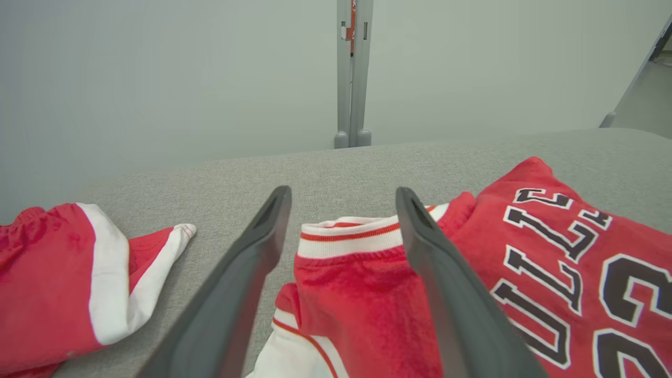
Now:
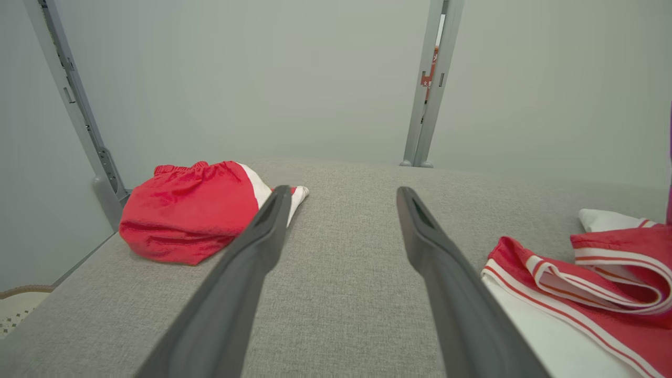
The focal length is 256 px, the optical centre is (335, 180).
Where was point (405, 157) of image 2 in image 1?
[339, 127]
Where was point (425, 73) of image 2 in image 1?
[345, 24]
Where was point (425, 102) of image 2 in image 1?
[351, 56]
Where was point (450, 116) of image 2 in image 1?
[381, 73]
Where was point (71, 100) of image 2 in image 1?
out of view
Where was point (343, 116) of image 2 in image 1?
[255, 89]
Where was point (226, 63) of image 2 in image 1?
[73, 38]
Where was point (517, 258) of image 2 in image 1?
hidden
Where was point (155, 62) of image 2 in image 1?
out of view
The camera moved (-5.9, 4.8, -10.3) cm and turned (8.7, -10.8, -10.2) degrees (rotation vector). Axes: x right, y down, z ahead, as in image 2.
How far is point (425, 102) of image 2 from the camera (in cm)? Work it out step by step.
Match in image 1: (351, 56)
Lens distortion: small
With the camera's turn undone = (351, 56) rotated by (-8.7, 10.8, 10.2) degrees = (416, 106)
Disparity in x = 416 − 425 = -9 px, too small to triangulate
Depth by eye ≈ 70.8 cm
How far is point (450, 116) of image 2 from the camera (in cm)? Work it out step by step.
Match in image 1: (381, 73)
Lens distortion: small
With the camera's turn undone = (381, 73) rotated by (-8.7, 10.8, 10.2) degrees = (445, 125)
Disparity in y = 125 − 116 = 9 px, too small to triangulate
Depth by eye ≈ 71.7 cm
